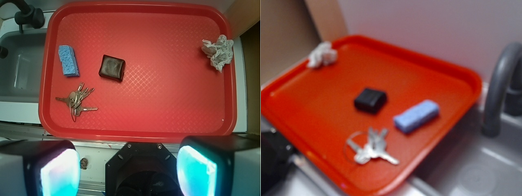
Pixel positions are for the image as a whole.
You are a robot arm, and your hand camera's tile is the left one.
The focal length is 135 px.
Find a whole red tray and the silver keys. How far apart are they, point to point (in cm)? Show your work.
Whole red tray: at (171, 122), depth ≈ 28.3 cm
Silver keys: at (76, 102), depth ≈ 28.7 cm
Difference across the image ≈ 20.6 cm
Depth difference = 28.7 − 28.3 = 0.4 cm
Distance = √(difference across the image² + depth difference²) = √(20.6² + 0.4²) = 20.6 cm
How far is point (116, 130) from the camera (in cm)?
28.6
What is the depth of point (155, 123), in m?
0.28
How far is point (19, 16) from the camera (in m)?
0.29
